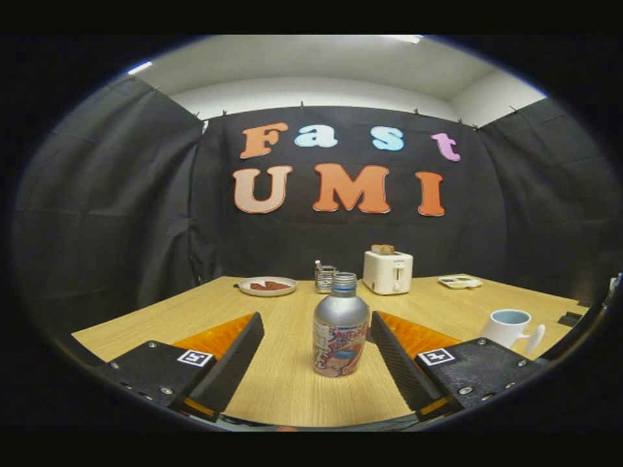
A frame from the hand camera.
- 44 cm — is the silver bottle located at (341, 331) closer than that to the camera?
1) No 2) Yes
- 2
- So how far away from us is the small tray located at (460, 281) in this picture?
1) 60.2 cm 2) 87.8 cm
- 1
- I want to know how far the small condiment holder located at (324, 277) is from the camera.
1) 62.4 cm 2) 35.6 cm
- 1
- Tell me how far into the scene the white toaster located at (388, 272) sits, measured from the camera.
1) 94.8 cm 2) 19.2 cm 3) 55.6 cm 4) 32.7 cm
- 3
- What is the depth value of the wooden table located at (280, 383)?
1) 1.9 cm 2) 4.1 cm 3) 9.0 cm 4) 19.7 cm
- 4
- Report the depth value at pixel (357, 120).
1) 82.1 cm 2) 137.4 cm 3) 49.1 cm
- 1
- Quick one: depth of pixel (152, 270)?
1) 38.1 cm 2) 67.8 cm
- 2
- is pixel (209, 251) behind pixel (148, 242) depth-wise
1) Yes 2) No
- 1
